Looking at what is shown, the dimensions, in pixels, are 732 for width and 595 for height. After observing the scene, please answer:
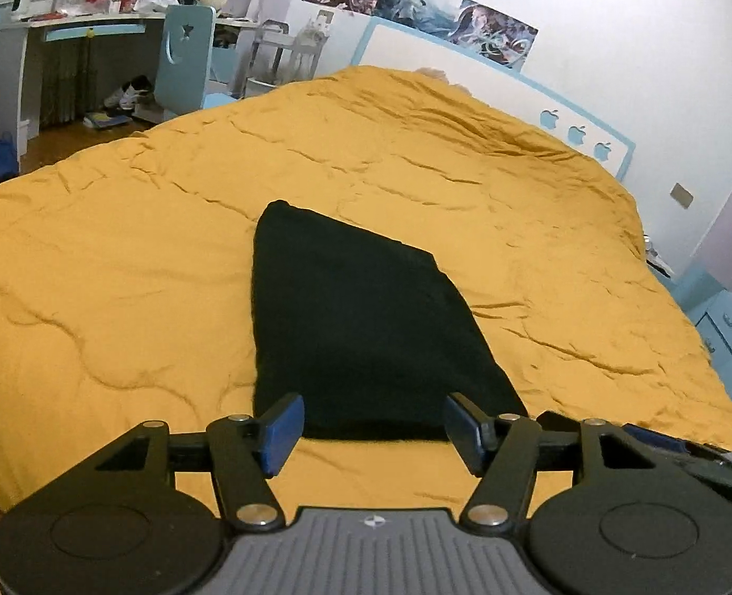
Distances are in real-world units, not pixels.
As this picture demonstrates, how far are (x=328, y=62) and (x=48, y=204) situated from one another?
1.911 meters

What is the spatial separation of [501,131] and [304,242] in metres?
1.399

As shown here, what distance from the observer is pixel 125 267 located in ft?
1.100

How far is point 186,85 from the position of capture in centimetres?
104.3

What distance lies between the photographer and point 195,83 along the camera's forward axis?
102.5 centimetres

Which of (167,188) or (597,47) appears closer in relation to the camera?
(167,188)

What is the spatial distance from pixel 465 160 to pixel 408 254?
89.8 cm

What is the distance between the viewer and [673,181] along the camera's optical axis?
5.641 feet

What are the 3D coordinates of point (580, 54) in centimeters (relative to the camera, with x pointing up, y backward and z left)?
(128.7, -155.0, -110.9)

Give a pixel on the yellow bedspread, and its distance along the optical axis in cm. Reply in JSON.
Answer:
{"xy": [108, 271], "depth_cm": 31.9}

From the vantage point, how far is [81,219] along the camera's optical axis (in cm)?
35.8

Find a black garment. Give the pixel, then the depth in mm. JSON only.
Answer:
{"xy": [365, 324], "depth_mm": 404}

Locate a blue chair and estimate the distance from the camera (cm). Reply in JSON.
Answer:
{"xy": [184, 56], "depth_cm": 99.3}

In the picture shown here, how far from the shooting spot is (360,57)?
70.96 inches

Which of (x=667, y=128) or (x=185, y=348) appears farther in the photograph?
(x=667, y=128)

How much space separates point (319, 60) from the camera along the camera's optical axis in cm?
186.0

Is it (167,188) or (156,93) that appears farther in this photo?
(156,93)

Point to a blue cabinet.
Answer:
(724,318)

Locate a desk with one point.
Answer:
(80,30)

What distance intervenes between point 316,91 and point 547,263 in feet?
3.312

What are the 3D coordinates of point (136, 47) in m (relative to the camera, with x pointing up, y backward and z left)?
(1.409, -1.598, 1.284)

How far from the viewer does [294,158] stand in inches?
28.58
